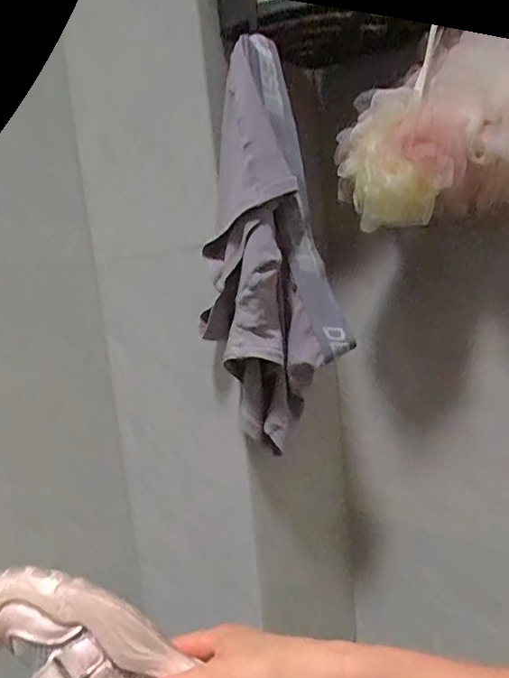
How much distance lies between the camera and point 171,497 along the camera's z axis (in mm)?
686

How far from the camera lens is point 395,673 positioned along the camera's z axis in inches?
12.56

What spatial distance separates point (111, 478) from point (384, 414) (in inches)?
14.90

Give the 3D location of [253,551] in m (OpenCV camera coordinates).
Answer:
(-0.002, 0.245, 0.623)

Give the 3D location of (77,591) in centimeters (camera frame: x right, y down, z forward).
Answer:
(-10.9, 15.5, 33.0)

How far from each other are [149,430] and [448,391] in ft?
1.284

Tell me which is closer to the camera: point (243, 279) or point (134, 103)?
point (243, 279)

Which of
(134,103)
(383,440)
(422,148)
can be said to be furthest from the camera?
(383,440)

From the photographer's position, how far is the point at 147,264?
2.079ft

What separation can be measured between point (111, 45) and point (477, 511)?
0.707 m

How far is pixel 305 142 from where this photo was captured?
0.788m

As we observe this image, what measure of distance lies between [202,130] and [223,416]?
12.06 inches

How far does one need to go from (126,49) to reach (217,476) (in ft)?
1.580

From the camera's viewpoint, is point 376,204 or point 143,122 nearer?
point 376,204

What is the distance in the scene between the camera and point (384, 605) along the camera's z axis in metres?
0.751

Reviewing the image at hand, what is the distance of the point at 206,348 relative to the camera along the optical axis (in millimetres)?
596

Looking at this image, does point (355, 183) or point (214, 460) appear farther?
point (214, 460)

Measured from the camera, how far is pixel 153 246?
624 millimetres

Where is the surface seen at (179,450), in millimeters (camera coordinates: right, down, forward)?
(-93, 139, 667)

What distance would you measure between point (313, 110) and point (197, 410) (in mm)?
453

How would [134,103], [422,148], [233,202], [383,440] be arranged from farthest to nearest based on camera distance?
[383,440] → [134,103] → [233,202] → [422,148]

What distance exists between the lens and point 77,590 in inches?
13.00

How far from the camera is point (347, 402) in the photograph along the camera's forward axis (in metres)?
0.750
